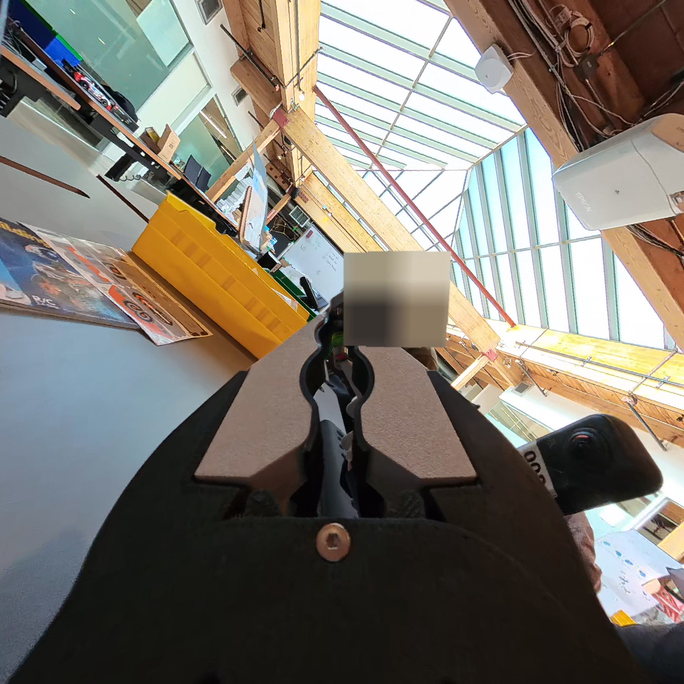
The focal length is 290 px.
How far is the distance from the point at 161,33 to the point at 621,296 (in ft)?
26.787

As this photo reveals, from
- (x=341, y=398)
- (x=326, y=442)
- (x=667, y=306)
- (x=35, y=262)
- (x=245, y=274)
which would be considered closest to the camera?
(x=35, y=262)

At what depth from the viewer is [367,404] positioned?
0.270 ft

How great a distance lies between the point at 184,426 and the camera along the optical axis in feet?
0.251

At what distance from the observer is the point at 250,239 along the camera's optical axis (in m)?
1.276

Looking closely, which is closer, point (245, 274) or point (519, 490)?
point (519, 490)

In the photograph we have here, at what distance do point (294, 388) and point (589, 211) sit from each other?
2744 millimetres

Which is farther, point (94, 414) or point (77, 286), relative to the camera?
point (77, 286)

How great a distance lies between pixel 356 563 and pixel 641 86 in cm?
337.3

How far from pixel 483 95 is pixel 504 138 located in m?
0.792

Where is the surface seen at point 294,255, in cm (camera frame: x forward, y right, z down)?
(387.9, -63.8, -117.3)

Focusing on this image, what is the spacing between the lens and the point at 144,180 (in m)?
4.522

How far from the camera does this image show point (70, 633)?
0.044 meters

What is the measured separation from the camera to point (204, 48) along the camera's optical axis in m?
4.869

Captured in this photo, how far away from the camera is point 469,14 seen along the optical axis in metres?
1.921

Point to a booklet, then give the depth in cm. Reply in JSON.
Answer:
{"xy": [66, 292], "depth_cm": 23.5}

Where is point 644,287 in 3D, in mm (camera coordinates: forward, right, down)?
(2509, 2643, -475)

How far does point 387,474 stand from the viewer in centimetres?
6.8
